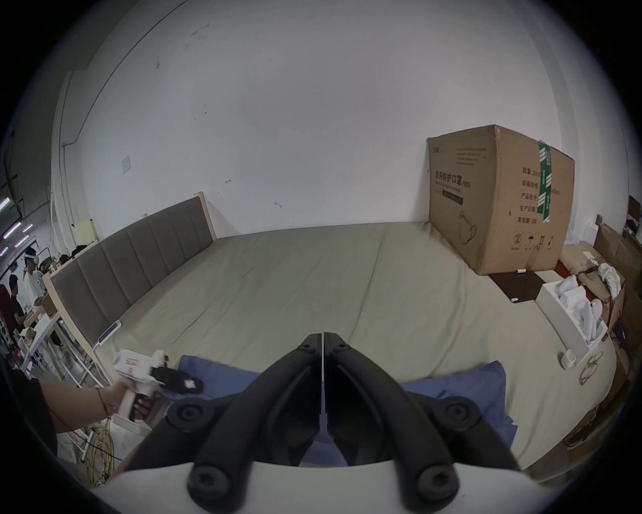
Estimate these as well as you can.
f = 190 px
Please compare pixel (350, 294) and pixel (230, 211) and say which is nearer to the camera. pixel (350, 294)
camera to pixel (266, 293) longer than camera to pixel (331, 234)? Reply YES or NO. NO
Would you say pixel (197, 251) or pixel (231, 326) is farther from the camera? pixel (197, 251)
how far between pixel (331, 234) and pixel (197, 251)
Report lengths in cm. 91.1
